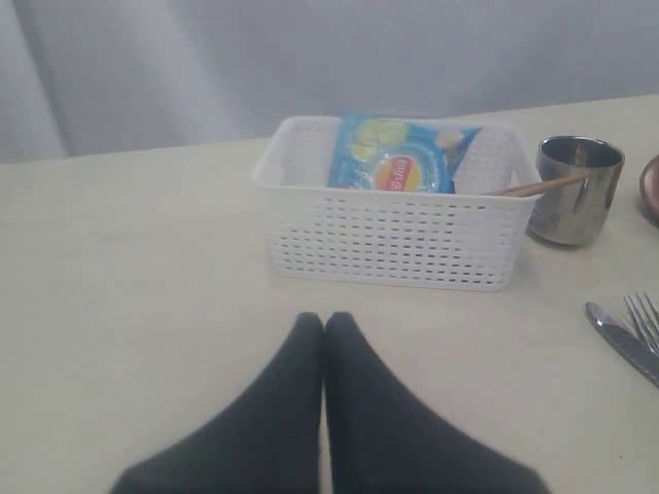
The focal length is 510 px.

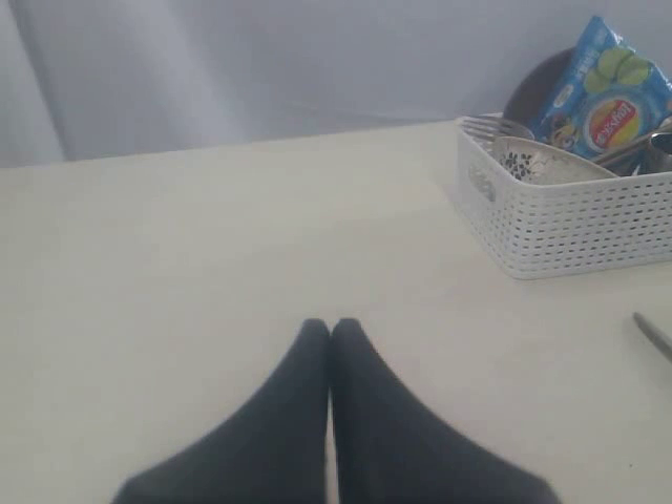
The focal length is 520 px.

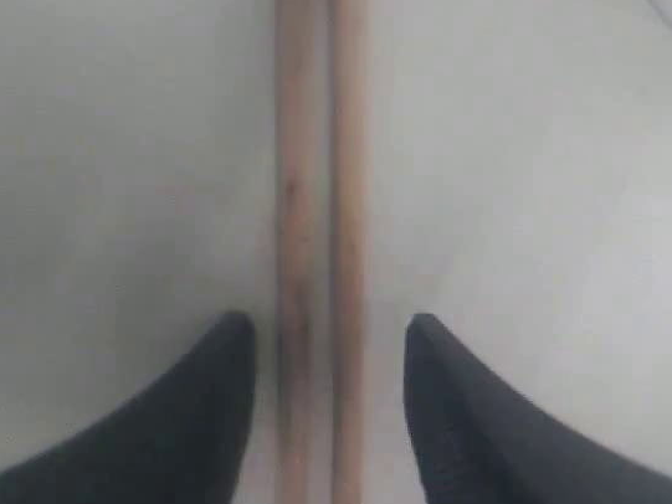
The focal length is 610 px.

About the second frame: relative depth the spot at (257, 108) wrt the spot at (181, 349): 32 cm
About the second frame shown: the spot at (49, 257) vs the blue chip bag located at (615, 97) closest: the blue chip bag located at (615, 97)
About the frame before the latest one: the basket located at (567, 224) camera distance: 41 cm
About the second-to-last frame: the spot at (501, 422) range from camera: 31 cm
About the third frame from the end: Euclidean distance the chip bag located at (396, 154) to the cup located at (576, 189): 15 cm
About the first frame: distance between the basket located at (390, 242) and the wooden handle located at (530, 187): 11 cm
